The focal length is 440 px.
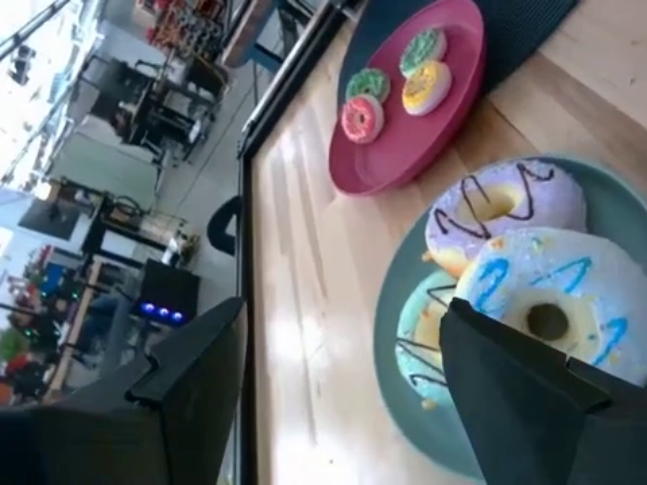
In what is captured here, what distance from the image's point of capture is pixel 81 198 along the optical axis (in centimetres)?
419.1

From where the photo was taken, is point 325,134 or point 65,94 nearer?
point 325,134

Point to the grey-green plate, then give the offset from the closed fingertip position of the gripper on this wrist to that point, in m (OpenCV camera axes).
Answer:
(644, 231), offset (0.140, -0.025, 0.092)

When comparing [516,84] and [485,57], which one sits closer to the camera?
[516,84]

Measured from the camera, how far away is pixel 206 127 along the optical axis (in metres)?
5.24

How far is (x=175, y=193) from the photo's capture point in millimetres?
4838

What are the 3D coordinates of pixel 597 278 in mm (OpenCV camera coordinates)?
(109, 14, 176)

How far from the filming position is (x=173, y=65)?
4.87m

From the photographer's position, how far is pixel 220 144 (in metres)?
4.92

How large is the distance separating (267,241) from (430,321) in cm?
37.8

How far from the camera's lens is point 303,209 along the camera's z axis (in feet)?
1.81

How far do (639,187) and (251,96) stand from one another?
4.68 m

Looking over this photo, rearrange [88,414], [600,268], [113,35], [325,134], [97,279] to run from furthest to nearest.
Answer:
[113,35] → [97,279] → [325,134] → [600,268] → [88,414]

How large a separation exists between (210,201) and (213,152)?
781mm

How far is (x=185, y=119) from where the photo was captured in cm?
501.1

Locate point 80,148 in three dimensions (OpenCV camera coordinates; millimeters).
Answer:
(-2486, -956, 4361)

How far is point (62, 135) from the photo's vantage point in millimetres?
4253

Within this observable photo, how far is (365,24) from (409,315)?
0.46m
